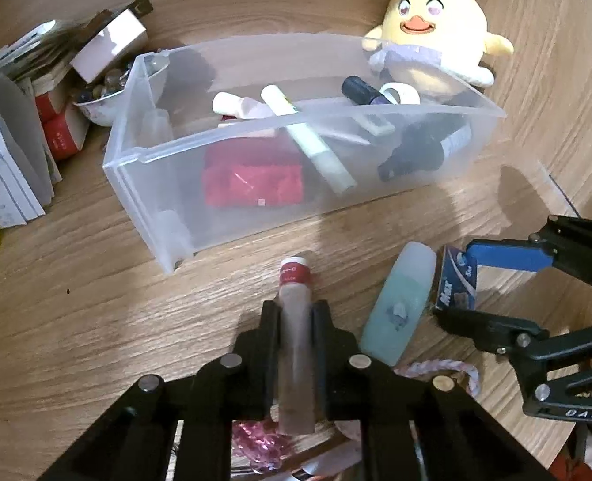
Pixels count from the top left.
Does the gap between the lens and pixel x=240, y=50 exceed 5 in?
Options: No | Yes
Yes
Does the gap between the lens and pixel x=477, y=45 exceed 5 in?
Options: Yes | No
Yes
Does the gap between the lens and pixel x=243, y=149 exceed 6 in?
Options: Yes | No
No
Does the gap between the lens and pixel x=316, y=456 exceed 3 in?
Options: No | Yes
Yes
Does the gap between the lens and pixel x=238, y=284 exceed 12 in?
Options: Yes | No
No
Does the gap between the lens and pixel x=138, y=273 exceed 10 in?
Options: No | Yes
No
